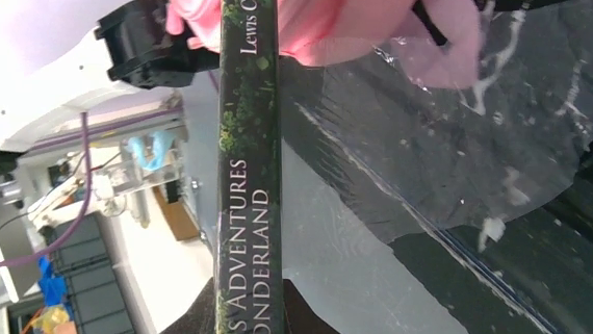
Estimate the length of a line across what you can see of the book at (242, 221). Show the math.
True size ≈ 1.2 cm
Endpoints: (220, 222), (280, 220)
Size in pixels = √((280 - 220)² + (222 - 220)²) = 60 px
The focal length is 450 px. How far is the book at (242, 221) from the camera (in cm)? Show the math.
Depth = focal length · true size / size in pixels = 450 · 1.2 / 60 = 9.0 cm
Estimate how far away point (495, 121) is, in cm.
25.5
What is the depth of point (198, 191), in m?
0.953
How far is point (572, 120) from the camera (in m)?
0.216
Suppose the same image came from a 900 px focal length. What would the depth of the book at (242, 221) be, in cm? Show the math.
Depth = focal length · true size / size in pixels = 900 · 1.2 / 60 = 18.0 cm
